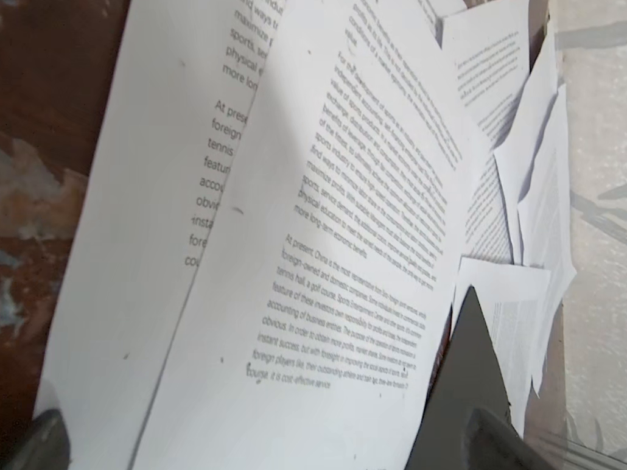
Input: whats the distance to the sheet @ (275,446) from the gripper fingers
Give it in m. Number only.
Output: 0.071
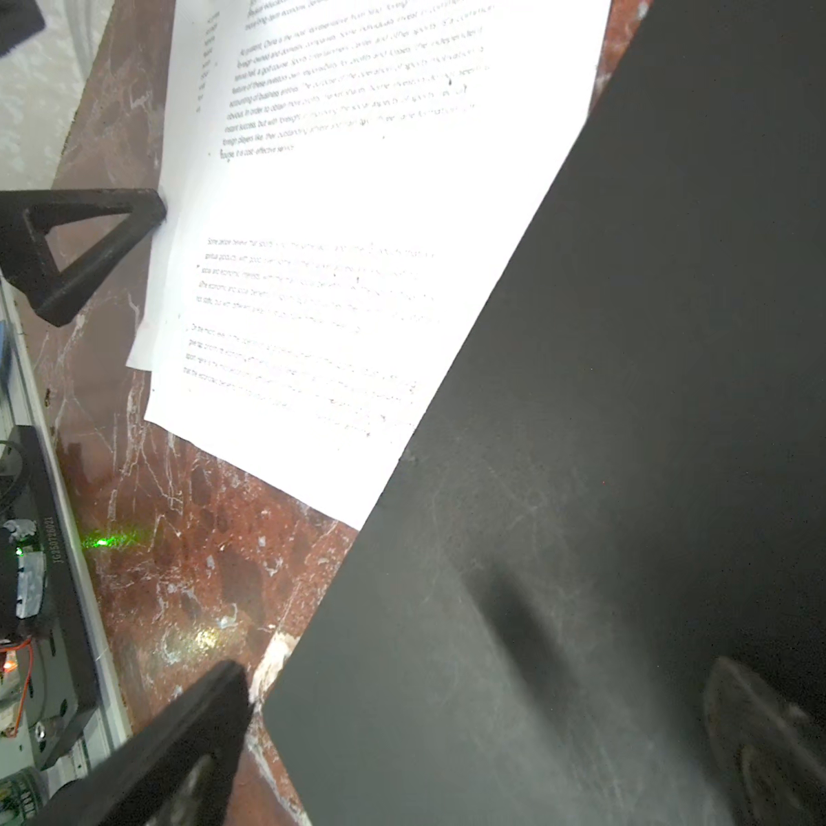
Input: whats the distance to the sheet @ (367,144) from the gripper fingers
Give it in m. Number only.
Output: 0.162
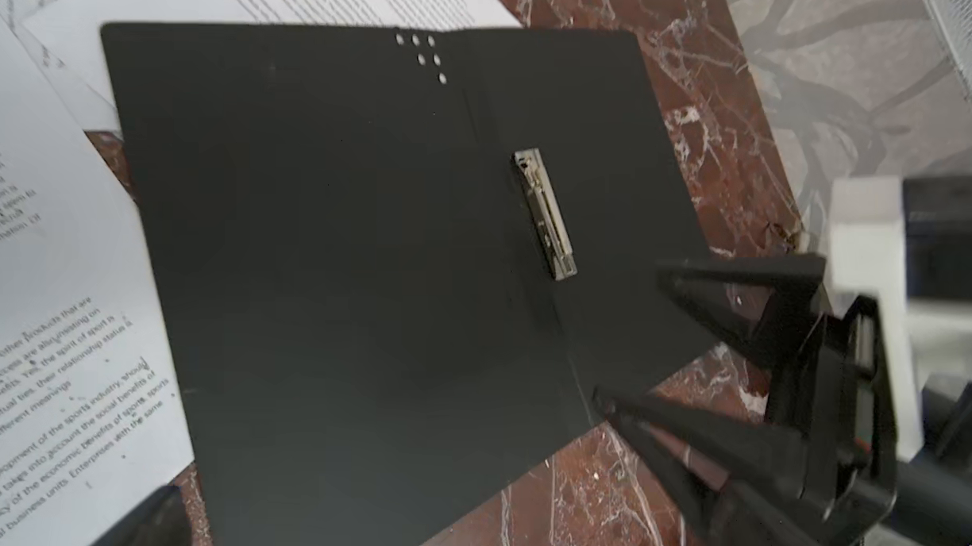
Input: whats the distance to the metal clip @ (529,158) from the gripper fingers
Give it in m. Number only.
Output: 0.352
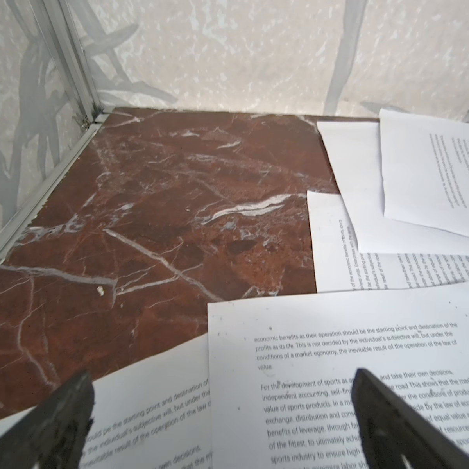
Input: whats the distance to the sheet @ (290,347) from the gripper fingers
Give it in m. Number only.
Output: 0.101
